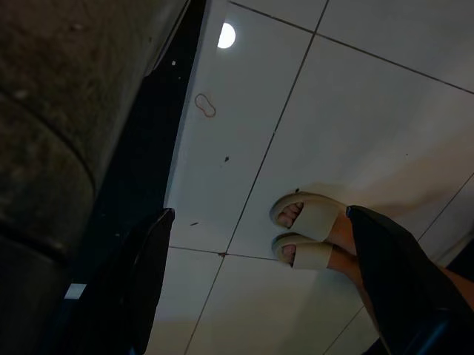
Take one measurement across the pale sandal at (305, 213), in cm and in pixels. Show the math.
True size ≈ 11.2 cm
Edge pixels: (297, 233), (314, 194)
Size in the image = √((314 − 297)² + (233 − 194)²) = 43 px
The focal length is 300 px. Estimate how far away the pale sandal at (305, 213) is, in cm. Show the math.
Distance = focal length × true size ÷ size in the image = 300 × 11.2 ÷ 43 = 78.1 cm
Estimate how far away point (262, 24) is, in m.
0.518
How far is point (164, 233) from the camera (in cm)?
10.4
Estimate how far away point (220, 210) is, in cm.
72.5
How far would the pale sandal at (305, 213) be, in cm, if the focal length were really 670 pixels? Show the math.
Distance = focal length × true size ÷ size in the image = 670 × 11.2 ÷ 43 = 174.5 cm
